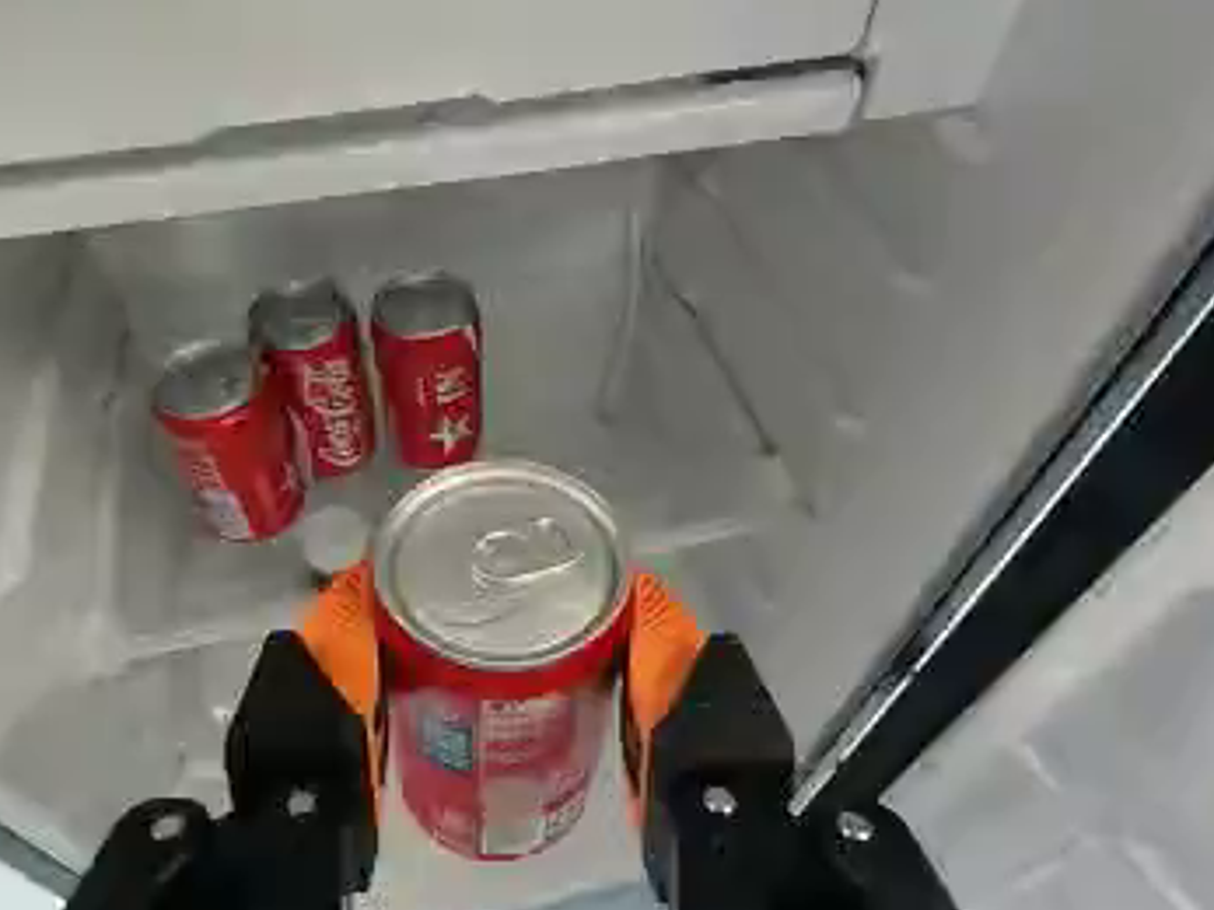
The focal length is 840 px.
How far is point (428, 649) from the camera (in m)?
0.130
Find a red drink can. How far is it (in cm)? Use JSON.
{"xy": [498, 565], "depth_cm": 14.1}
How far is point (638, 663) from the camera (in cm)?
15.5
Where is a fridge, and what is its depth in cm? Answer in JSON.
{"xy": [967, 68], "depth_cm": 28.4}
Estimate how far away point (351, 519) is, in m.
0.506
